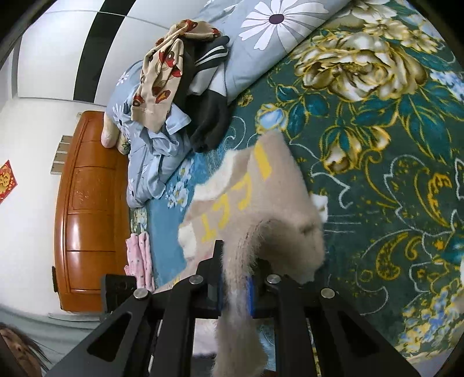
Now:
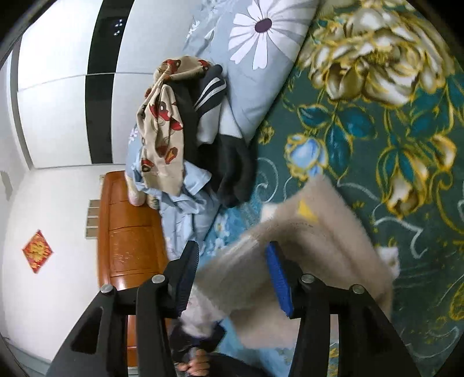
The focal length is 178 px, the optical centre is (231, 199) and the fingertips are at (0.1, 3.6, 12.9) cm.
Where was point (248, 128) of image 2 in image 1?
[233, 91]
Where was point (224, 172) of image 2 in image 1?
[201, 121]
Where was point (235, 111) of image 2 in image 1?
[227, 75]
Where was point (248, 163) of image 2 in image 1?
[225, 118]
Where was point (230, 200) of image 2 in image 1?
[200, 146]
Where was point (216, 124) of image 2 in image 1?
[208, 81]
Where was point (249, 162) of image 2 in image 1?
[225, 117]
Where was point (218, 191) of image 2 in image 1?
[192, 136]
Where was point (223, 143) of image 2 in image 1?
[209, 98]
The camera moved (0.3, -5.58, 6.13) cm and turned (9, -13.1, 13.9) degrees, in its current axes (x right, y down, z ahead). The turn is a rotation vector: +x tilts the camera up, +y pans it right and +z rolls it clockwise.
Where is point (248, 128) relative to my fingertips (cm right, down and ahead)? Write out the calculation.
Same point in image 1: (233, 91)
Lens distortion: too large to triangulate
Depth ≈ 29.9 cm
Right of the camera ≈ 3.1 cm
Down from the camera ≈ -12.7 cm
Offset = (right, down, depth) - fingertips = (3.1, -12.7, 29.9) - (0.1, 3.6, 12.9) = (3.0, -16.3, 17.0) cm
Between the fingers? no
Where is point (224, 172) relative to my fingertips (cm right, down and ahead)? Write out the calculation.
Same point in image 1: (201, 121)
Lens distortion: too large to triangulate
Depth ≈ 33.7 cm
Right of the camera = (x - centre x) · depth / focal length = (224 - 231) · 33.7 / 178 = -1.3 cm
Down from the camera = (y - centre y) · depth / focal length = (172 - 199) · 33.7 / 178 = -5.1 cm
Offset = (right, down, depth) - fingertips = (-1.3, -5.1, 33.7) - (0.1, 3.6, 12.9) = (-1.4, -8.7, 20.8) cm
Between the fingers? no
